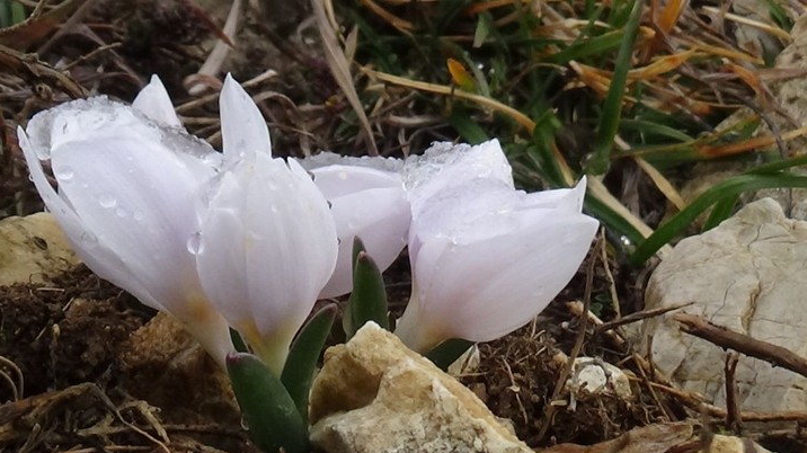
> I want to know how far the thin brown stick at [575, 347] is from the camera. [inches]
It's roughly 8.8 inches from the lens.
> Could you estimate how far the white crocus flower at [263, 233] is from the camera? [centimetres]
18.9 centimetres from the camera.
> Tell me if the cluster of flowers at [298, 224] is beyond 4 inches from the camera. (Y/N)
Y.
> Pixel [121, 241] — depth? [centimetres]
Looks like 19.4 centimetres.
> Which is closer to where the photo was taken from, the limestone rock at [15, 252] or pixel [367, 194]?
Going with pixel [367, 194].
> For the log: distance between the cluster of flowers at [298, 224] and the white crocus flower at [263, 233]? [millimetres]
About 4 millimetres.
